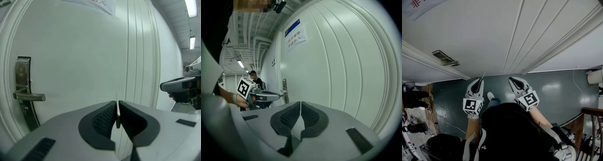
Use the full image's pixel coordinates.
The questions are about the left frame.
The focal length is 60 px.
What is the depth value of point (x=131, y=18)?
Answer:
~291mm
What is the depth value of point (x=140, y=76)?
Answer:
~381mm
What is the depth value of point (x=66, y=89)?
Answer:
~255mm
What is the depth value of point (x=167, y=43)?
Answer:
~505mm
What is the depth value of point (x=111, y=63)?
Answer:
~300mm
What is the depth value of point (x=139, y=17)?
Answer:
~310mm
